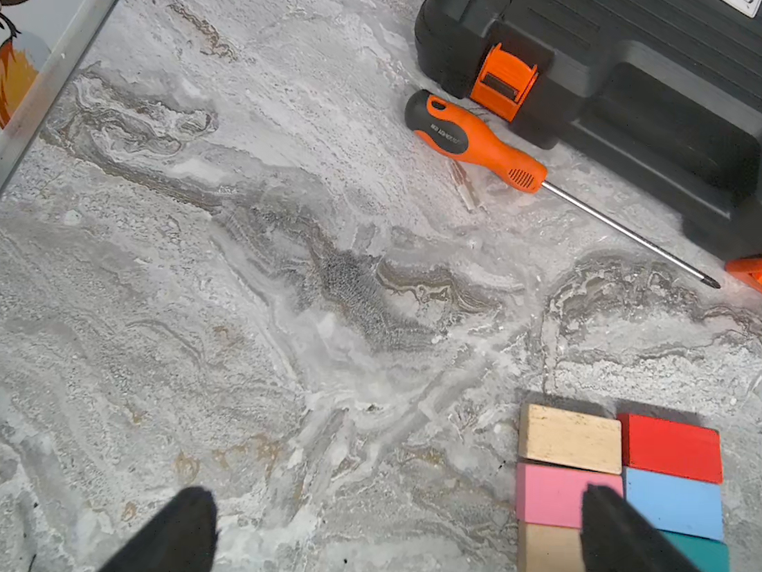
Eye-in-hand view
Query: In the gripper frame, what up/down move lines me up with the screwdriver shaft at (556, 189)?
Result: It's 2.7 centimeters down.
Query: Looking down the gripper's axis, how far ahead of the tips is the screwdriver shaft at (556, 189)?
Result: Looks like 25.8 centimeters.
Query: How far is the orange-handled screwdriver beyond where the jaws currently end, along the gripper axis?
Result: Around 26.3 centimeters to go.
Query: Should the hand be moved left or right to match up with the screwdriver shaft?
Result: Right, no doubt.
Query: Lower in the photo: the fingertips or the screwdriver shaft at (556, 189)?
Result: The fingertips are lower in the photo.
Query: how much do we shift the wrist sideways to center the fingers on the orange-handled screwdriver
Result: Approximately 3.8 centimeters right.
